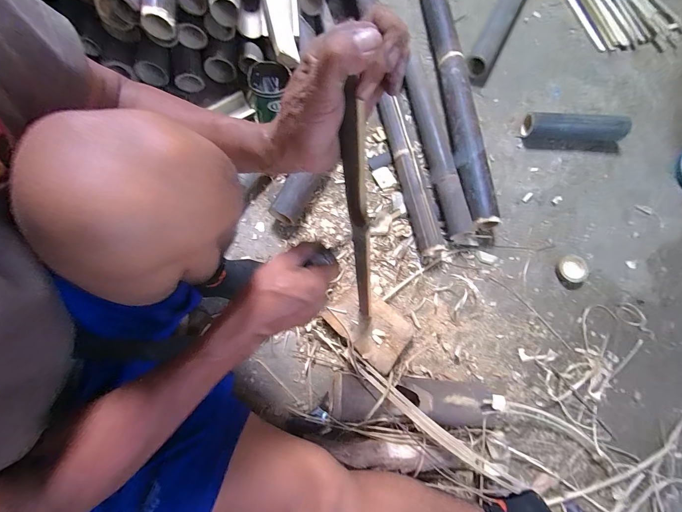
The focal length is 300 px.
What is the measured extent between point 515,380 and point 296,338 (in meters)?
0.465

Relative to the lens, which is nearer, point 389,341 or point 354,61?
point 354,61

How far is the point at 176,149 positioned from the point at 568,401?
31.35 inches

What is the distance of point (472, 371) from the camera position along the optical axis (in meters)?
0.626

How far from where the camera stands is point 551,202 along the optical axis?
0.728 m

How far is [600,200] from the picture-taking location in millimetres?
729

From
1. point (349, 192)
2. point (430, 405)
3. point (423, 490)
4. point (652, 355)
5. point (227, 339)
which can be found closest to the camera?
point (227, 339)

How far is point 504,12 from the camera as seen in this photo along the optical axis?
2.683 ft

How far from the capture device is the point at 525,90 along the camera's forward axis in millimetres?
810

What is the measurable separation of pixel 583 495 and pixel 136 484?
74.9 centimetres

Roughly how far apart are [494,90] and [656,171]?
17.61 inches

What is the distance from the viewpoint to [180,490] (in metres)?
0.365

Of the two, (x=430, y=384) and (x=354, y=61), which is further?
(x=430, y=384)

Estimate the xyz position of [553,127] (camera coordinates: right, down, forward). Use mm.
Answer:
(524, -316, 741)

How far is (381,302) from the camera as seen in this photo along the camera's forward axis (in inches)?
24.44

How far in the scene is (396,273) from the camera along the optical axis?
67.7 centimetres

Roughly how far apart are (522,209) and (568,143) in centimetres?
21.8

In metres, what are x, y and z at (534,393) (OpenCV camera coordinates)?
(0.397, 0.281, 0.615)

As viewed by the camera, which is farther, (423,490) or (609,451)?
(609,451)

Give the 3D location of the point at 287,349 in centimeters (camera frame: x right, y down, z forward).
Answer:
(-11.2, 19.5, 62.5)

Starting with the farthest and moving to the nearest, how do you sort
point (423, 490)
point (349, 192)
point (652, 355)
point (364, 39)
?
point (652, 355) → point (423, 490) → point (349, 192) → point (364, 39)

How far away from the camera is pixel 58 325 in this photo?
10.09 inches

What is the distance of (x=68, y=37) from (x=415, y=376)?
68.0cm
